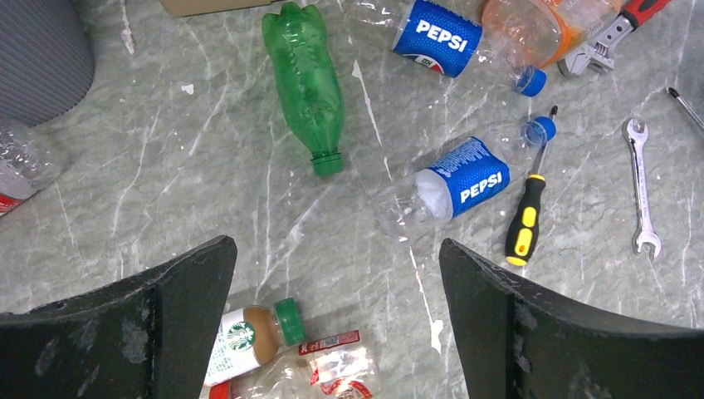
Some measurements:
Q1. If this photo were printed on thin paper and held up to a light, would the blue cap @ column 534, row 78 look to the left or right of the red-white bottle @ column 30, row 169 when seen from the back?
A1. left

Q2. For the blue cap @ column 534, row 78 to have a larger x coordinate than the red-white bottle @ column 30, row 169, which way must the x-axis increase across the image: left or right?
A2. right

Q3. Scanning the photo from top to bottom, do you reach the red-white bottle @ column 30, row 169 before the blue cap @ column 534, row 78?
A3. no

